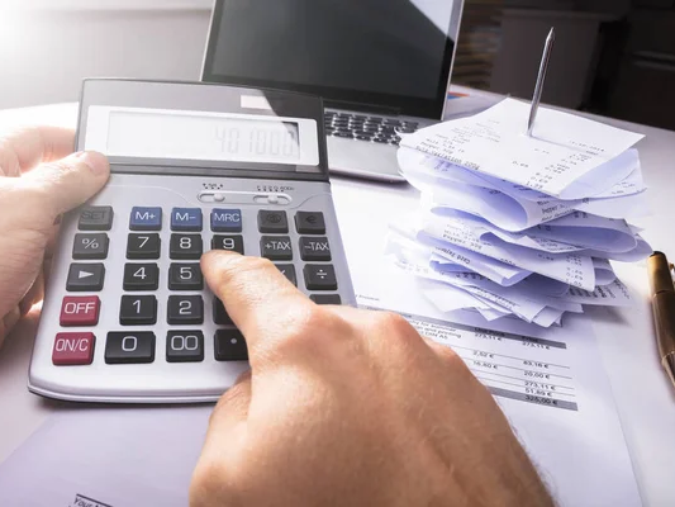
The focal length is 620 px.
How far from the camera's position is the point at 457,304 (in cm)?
45

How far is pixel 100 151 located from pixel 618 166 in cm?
39

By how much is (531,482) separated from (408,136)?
0.29 m

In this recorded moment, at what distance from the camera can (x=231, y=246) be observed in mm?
403

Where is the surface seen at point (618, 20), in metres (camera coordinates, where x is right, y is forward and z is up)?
(0.99, 2.18, 0.82)

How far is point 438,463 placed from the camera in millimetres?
265

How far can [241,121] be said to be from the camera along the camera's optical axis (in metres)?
0.48

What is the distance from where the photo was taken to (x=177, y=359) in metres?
0.34

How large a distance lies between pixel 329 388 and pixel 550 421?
0.53 feet

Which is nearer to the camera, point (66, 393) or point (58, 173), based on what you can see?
point (66, 393)

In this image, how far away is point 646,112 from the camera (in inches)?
85.4

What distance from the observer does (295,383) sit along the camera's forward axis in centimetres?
27

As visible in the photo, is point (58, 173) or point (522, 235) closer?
point (58, 173)

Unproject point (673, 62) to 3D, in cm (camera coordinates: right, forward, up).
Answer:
(116, 213, 66)

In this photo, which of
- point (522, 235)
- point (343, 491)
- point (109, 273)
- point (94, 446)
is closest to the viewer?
point (343, 491)

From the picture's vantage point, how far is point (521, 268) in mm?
457

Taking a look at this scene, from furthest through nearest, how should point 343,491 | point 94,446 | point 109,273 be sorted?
point 109,273
point 94,446
point 343,491

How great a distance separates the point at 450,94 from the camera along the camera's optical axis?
956 mm

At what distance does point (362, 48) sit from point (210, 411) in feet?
1.84

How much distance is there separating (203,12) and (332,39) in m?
0.34

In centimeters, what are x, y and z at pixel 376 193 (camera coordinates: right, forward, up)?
(4, 62, 6)

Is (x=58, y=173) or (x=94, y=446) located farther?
(x=58, y=173)

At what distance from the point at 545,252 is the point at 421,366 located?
22 cm
